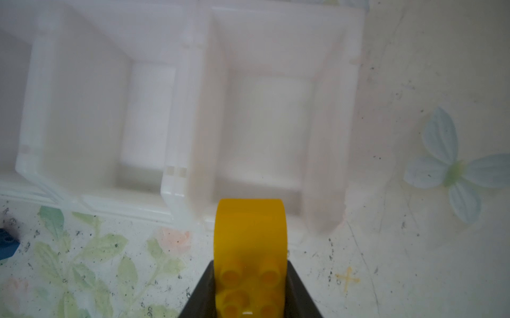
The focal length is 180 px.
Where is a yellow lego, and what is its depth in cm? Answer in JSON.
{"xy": [249, 225], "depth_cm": 7.5}
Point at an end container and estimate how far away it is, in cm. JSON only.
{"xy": [276, 41], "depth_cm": 15.2}
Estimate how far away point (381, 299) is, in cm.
19.2
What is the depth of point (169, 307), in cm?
20.9
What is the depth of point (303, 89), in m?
0.199
